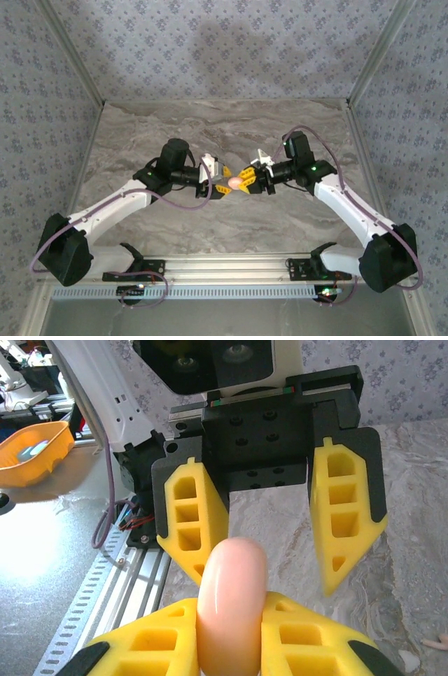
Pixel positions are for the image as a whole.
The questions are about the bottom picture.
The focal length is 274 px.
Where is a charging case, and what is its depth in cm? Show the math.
Location: (233, 599)
Edges: (198, 603), (262, 609)
Size in pixels = √((262 - 198)² + (609 - 603)²) = 64 px
Real size ≈ 1.9 cm
Depth = focal length × real size / size in pixels = 274 × 1.9 / 64 = 8.1 cm
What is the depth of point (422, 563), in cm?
36.3
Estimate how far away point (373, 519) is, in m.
0.11
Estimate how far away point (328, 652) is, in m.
0.06
